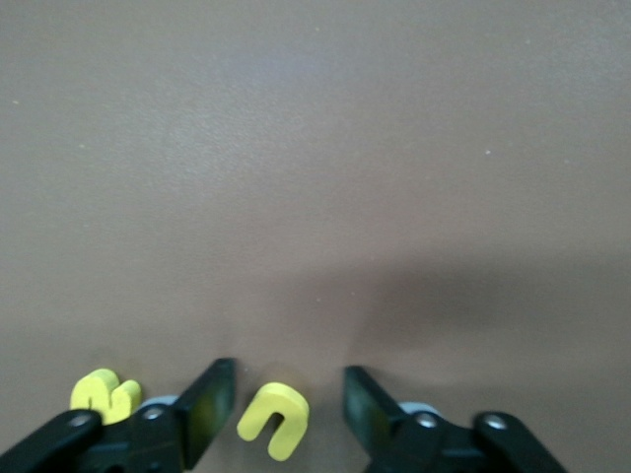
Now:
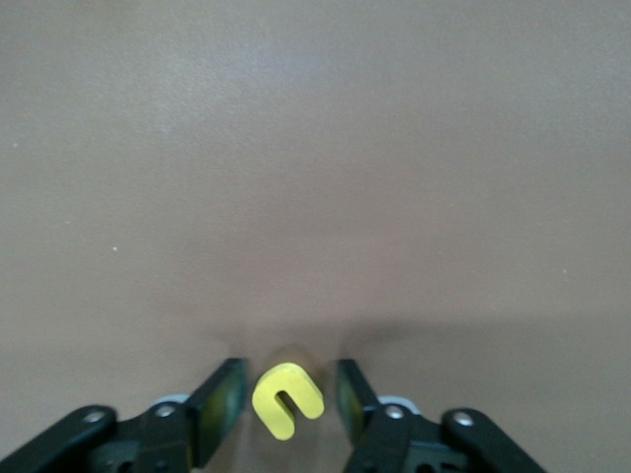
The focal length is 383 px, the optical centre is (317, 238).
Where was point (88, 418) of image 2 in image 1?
on the gripper
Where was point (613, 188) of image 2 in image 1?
out of view
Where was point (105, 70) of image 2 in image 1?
out of view
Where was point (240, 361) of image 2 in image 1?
on the gripper
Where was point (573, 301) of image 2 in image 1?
out of view
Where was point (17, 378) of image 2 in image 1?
out of view
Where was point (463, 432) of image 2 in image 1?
on the gripper
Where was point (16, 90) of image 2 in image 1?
out of view
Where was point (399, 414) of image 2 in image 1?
on the gripper
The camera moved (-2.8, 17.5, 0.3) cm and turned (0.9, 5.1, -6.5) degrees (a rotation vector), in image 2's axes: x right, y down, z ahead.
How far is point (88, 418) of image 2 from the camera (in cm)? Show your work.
Same point in image 1: it moves with the camera, so can't triangulate
Depth by eye ≈ 10.7 cm
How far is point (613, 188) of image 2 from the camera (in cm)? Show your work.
Same point in image 1: out of view, so can't triangulate
Depth by eye ≈ 14.8 cm
